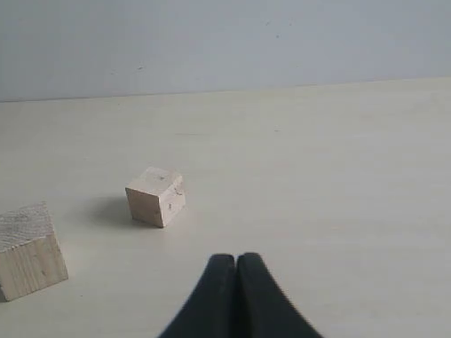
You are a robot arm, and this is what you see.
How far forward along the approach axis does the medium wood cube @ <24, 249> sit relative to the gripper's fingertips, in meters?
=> 0.20 metres
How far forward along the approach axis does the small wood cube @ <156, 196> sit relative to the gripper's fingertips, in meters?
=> 0.26 metres
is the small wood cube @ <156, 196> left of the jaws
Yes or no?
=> yes
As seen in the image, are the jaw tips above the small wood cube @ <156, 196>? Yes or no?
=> no
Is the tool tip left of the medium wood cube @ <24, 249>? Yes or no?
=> no
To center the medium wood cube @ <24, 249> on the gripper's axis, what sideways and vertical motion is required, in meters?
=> left 0.16 metres and down 0.11 metres
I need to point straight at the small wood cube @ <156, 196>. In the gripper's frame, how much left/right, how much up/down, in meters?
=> left 0.07 metres and down 0.09 metres
